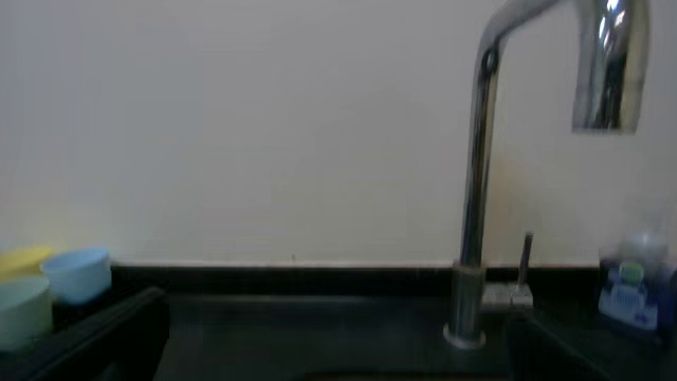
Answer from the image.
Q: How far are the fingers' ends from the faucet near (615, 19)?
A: roughly 20.8 cm
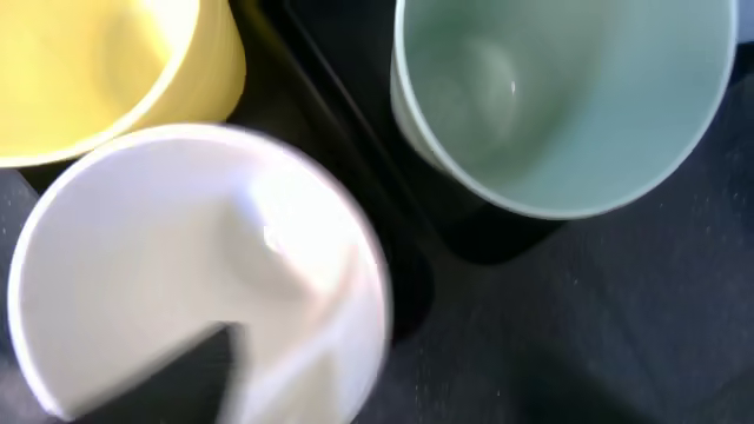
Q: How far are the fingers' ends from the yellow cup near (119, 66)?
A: roughly 14.4 cm
